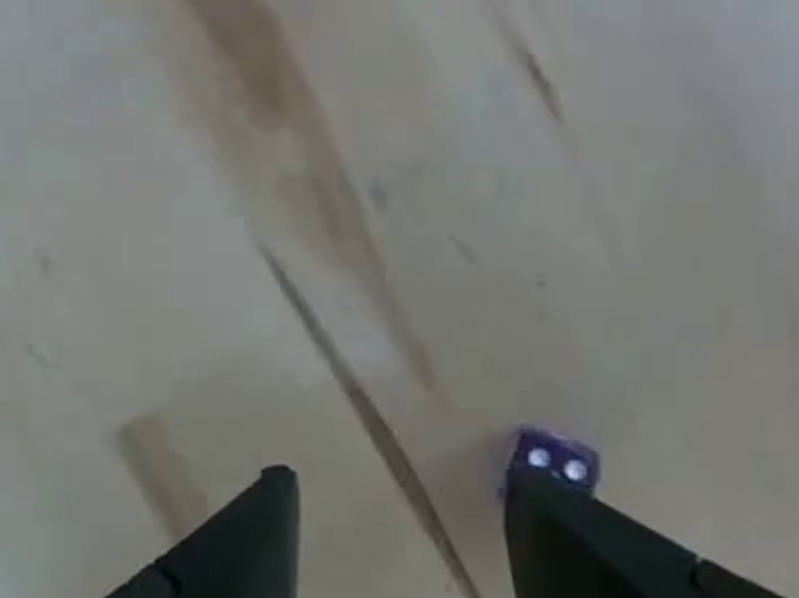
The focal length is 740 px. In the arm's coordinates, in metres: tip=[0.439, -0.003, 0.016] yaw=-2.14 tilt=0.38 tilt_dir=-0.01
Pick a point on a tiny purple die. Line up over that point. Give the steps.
Tiny purple die: at (569, 454)
Going straight down, the gripper lands at: (434, 484)
Error right in the image ≈ 0.023 m
Error up in the image ≈ 0.006 m
Image right, in the arm's axes = (cos(yaw), sin(yaw)) = (cos(-2.14), sin(-2.14)) = (-0.539, -0.842)
Image up, in the arm's axes = (-sin(yaw), cos(yaw)) = (0.842, -0.539)
Move = error right * image right + error up * image up = 0.023 * (-0.539, -0.842) + 0.006 * (0.842, -0.539) = (-0.007, -0.023) m
Goal = tip + move = (0.439, -0.003) + (-0.007, -0.023) = (0.432, -0.026) m
Distance to move = sqrt((-0.007)^2 + (-0.023)^2) = 0.024 m
Lined up before the move (within 0.02 m)? 0.024 >= 0.02, so no
